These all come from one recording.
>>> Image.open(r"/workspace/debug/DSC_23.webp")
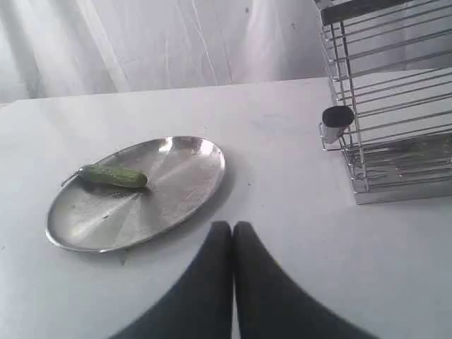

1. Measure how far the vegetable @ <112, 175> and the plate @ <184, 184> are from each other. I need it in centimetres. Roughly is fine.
12 cm.
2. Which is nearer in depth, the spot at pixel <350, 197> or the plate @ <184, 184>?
The spot at pixel <350, 197>.
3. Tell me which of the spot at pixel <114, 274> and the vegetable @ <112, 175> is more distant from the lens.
The vegetable @ <112, 175>.
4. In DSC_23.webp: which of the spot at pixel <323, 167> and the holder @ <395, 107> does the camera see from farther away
The holder @ <395, 107>.
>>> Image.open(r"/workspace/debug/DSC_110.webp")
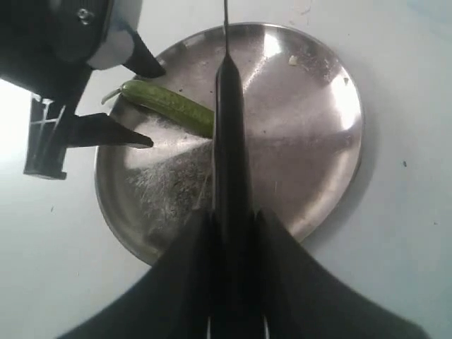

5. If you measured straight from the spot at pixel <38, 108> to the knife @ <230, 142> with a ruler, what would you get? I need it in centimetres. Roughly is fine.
18 cm.
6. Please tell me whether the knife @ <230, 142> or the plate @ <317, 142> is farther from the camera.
The plate.
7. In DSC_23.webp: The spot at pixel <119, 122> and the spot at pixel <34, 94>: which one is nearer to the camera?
The spot at pixel <119, 122>.
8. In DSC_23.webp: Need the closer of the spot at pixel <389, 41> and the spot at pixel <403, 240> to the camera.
The spot at pixel <403, 240>.
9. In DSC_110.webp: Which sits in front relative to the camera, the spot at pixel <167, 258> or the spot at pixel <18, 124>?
The spot at pixel <167, 258>.
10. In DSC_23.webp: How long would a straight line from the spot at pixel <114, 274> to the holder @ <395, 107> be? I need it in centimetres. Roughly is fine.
50 cm.
